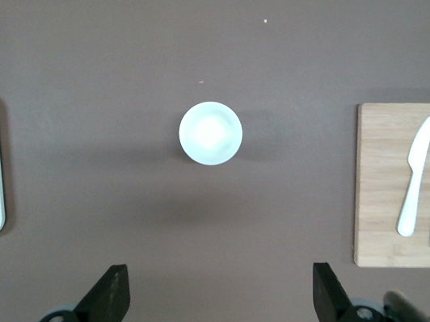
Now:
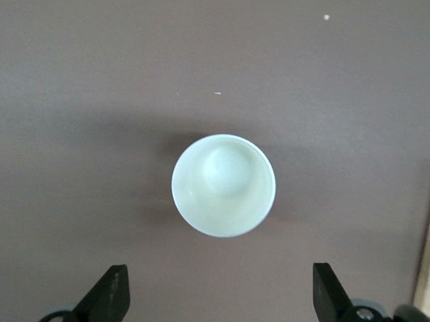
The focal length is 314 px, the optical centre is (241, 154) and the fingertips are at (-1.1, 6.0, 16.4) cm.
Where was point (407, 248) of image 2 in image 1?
[345, 167]
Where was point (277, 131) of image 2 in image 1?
[244, 102]
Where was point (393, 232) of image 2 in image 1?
[332, 158]
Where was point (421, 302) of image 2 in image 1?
[358, 201]
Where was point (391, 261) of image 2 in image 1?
[335, 178]
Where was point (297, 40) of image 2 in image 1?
[249, 39]
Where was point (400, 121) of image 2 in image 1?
[326, 82]
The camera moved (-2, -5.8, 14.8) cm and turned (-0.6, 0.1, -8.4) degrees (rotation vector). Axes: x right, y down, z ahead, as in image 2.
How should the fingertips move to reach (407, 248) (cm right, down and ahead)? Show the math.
Same point in image 1: (345, 167)
Lens distortion: small
Corrected for the turn = (345, 167) rotated by (0.6, -0.1, 8.4) degrees = (342, 179)
Shift in y = 179 − 248 = -69 px
Pixels from centre = 179 − 154 = 25 px
Depth = (focal length × move down − pixels from centre × move ahead) / shift = (314 × (-5.8) − 25 × 14.8) / (-69) = (-1821.2 − 370) / (-69) = -2191.2 / (-69) = 31.8 cm
Right of the camera ≈ 17.1 cm
Down from the camera ≈ 9.7 cm
Offset = (right, down, depth) − fingertips = (17.1, 9.7, 31.8) − (-1.1, 6.0, 16.4) = (18.2, 3.7, 15.4) cm
Between the fingers? no
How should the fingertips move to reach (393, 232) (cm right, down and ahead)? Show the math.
Same point in image 1: (332, 158)
Lens distortion: small
Corrected for the turn = (332, 158) rotated by (0.6, -0.1, 8.4) degrees = (330, 168)
Shift in y = 168 − 232 = -64 px
Pixels from centre = 168 − 154 = 14 px
Depth = (focal length × move down − pixels from centre × move ahead) / shift = (314 × (-5.8) − 14 × 14.8) / (-64) = (-1821.2 − 207.2) / (-64) = -2028.4 / (-64) = 31.7 cm
Right of the camera ≈ 15.5 cm
Down from the camera ≈ 8.0 cm
Offset = (right, down, depth) − fingertips = (15.5, 8.0, 31.7) − (-1.1, 6.0, 16.4) = (16.6, 2.0, 15.3) cm
Between the fingers? no
